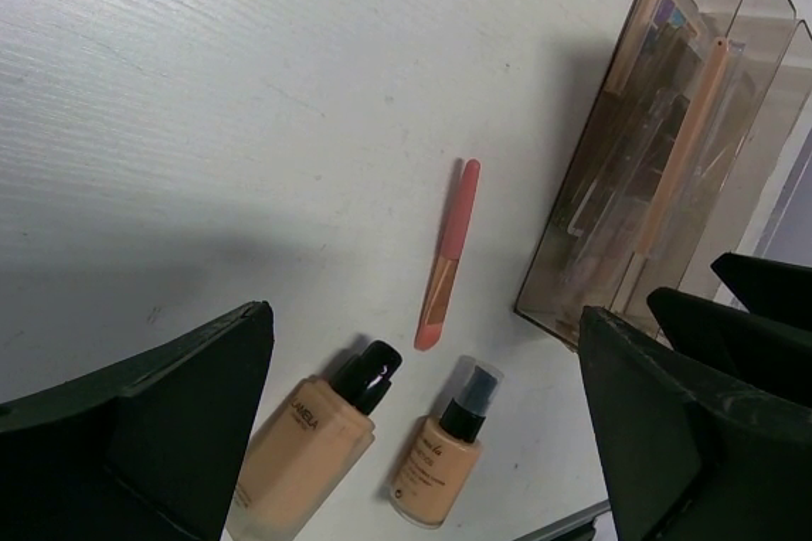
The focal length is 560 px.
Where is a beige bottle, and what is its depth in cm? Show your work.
Position in the image: (303, 452)
Edge pixels: (233, 537), (388, 347)
Size in pixels = √((388 − 233)² + (537 − 347)²) = 245 px
Real size ≈ 10.1 cm
Distance from the camera = focal length × real size ÷ size in pixels = 560 × 10.1 ÷ 245 = 23.1 cm
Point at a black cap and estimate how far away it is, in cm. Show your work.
Position in the image: (360, 381)
Edge pixels: (347, 399), (390, 347)
Size in pixels = √((390 − 347)² + (399 − 347)²) = 67 px
Real size ≈ 3.0 cm
Distance from the camera = focal length × real size ÷ size in pixels = 560 × 3.0 ÷ 67 = 25.1 cm
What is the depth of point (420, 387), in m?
0.315
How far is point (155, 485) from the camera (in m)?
0.091
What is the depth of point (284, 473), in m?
0.233
